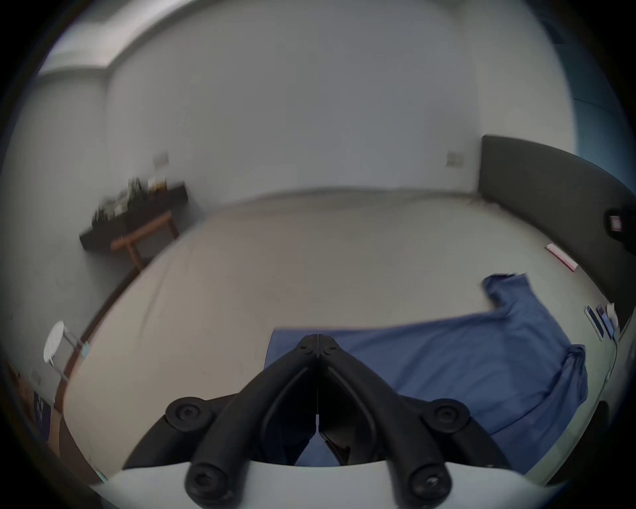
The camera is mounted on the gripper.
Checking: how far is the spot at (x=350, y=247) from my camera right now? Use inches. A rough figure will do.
Estimated at 21 in.

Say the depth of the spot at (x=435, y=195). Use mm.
949 mm, roughly.

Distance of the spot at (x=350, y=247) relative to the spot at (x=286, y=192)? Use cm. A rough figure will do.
81 cm

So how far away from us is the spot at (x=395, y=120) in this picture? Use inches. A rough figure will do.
Maybe 37 in.

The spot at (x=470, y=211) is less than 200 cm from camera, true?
yes

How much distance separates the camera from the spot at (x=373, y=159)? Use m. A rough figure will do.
Estimated at 1.08 m.

